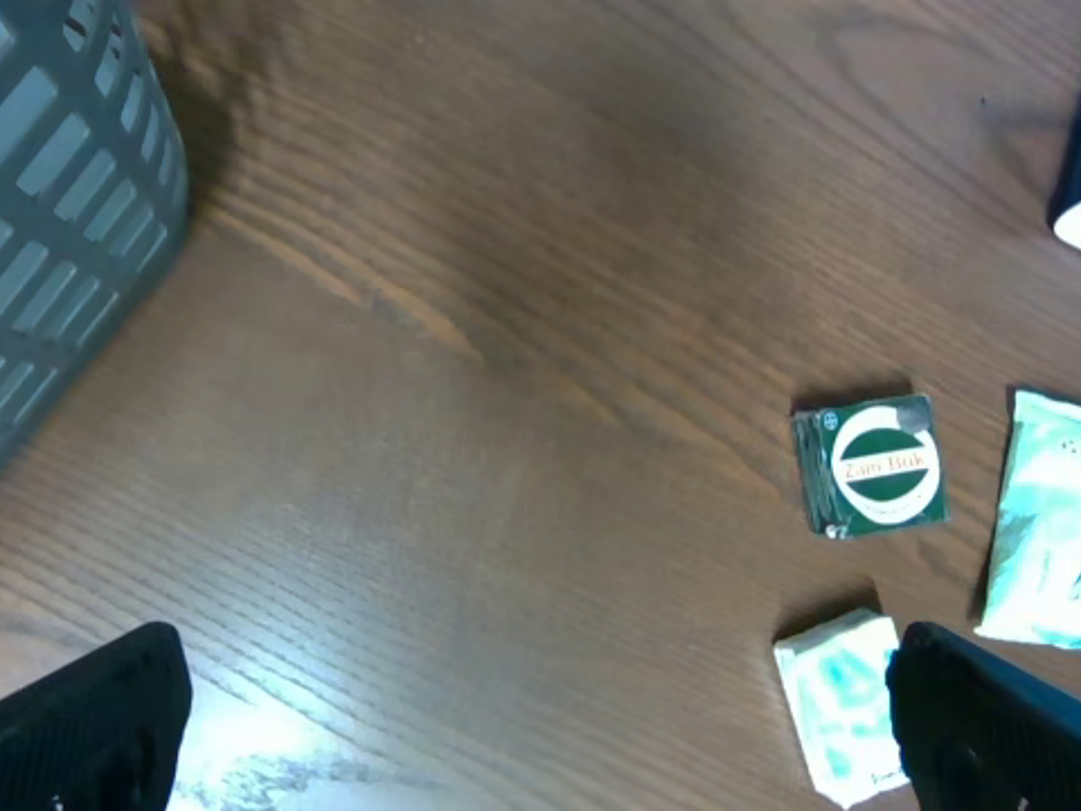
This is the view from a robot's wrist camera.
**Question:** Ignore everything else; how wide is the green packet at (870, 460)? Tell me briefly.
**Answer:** Probably around 6.5 cm.

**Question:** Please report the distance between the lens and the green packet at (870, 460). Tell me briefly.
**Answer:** Maybe 34.4 cm.

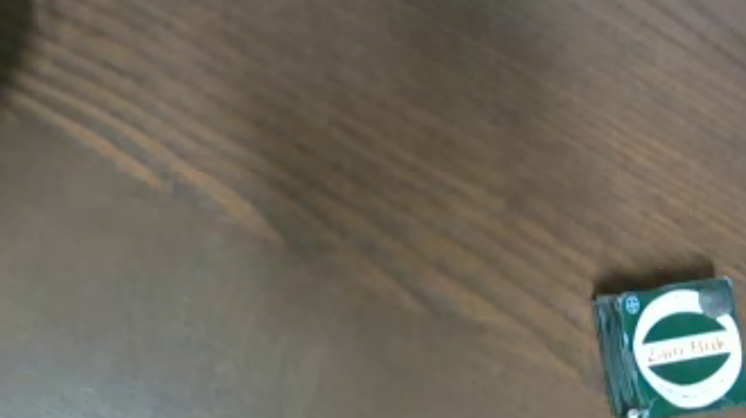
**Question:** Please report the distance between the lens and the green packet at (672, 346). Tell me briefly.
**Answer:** Maybe 34.4 cm.

